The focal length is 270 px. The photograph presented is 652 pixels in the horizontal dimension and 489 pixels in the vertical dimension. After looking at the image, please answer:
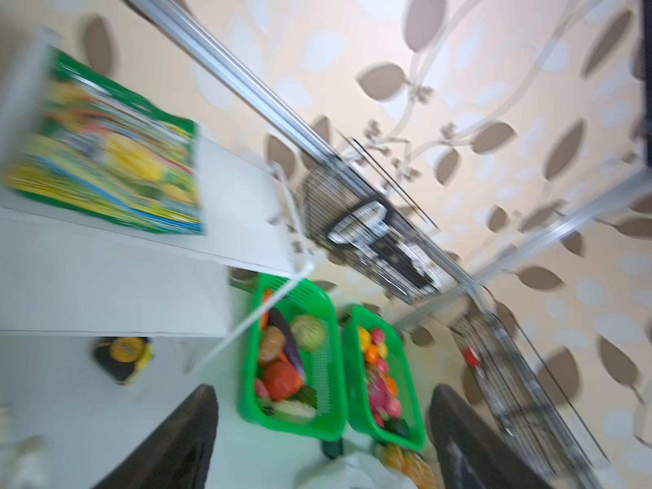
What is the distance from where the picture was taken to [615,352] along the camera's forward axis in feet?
2.185

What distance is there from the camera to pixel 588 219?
79.9 centimetres

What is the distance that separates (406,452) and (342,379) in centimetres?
34.8

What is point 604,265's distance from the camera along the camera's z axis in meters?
0.740

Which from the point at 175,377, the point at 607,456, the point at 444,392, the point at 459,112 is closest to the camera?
the point at 444,392

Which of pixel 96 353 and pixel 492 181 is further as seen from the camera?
pixel 492 181

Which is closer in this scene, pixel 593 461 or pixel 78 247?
pixel 78 247

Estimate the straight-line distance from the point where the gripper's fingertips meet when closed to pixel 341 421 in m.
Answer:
0.600

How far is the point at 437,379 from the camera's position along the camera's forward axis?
939 millimetres

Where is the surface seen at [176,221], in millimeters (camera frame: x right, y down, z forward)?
(-141, -20, 256)

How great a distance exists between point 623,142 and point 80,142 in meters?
1.039

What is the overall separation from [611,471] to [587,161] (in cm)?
67.1

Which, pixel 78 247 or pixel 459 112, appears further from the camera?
pixel 459 112

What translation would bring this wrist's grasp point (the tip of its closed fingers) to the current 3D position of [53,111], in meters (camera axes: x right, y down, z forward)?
(-0.221, -0.153, 0.128)

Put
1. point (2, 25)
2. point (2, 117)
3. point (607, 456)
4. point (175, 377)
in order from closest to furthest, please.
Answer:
1. point (2, 117)
2. point (2, 25)
3. point (175, 377)
4. point (607, 456)

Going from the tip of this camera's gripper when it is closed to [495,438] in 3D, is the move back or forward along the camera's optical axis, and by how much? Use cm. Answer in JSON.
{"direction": "back", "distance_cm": 2.6}

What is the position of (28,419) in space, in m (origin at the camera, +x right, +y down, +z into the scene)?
(-0.388, 0.213, 0.354)

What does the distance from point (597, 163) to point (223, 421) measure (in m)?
1.043

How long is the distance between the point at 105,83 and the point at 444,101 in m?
0.524

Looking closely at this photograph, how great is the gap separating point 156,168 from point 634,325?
102.9cm

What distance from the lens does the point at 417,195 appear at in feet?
2.193

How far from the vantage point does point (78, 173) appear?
206 mm

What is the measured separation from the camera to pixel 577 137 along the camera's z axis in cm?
63.6

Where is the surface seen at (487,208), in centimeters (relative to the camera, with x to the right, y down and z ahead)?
(44.3, -9.1, 74.5)

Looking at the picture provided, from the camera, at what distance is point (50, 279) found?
31.8cm

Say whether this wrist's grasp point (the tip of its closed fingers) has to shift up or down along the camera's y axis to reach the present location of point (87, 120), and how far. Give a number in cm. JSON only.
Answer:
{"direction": "up", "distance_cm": 15.1}

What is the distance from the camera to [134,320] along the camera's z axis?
357 millimetres
